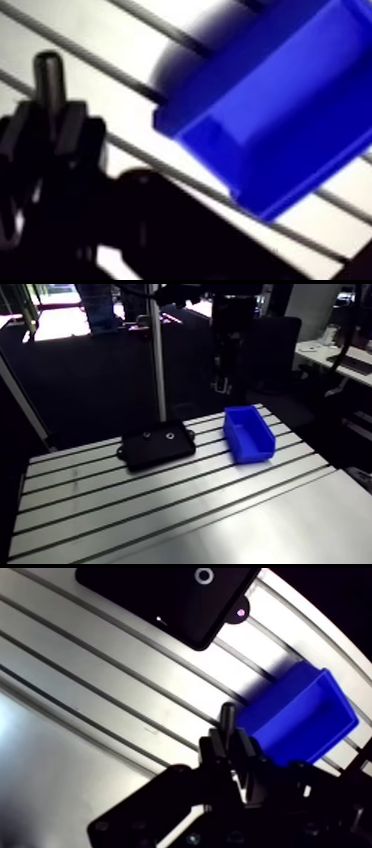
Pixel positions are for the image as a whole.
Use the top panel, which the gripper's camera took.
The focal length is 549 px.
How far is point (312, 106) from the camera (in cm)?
41.3
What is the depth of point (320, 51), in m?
0.400
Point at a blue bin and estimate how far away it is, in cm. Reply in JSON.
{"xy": [306, 92], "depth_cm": 41.2}
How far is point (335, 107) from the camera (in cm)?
39.5
